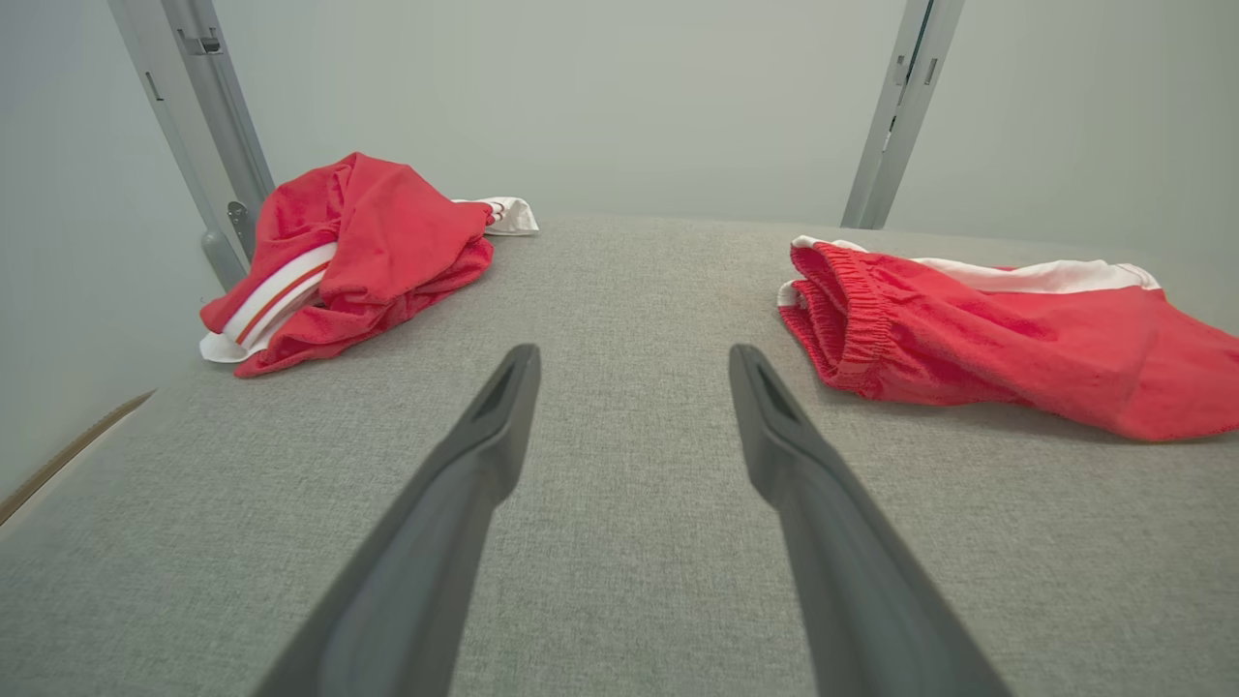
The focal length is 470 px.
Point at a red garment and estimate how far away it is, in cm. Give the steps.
Pixel: (359, 216)
Opposite edges: (203, 322), (450, 200)
Size in the image = √((450 − 203)² + (322 − 200)²) = 275 px
Physical size ≈ 17.4 cm
Distance from the camera = focal length × physical size ÷ size in the image = 470 × 17.4 ÷ 275 = 29.7 cm
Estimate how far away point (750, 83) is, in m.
0.681
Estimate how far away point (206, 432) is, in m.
0.242
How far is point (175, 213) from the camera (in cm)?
62.9
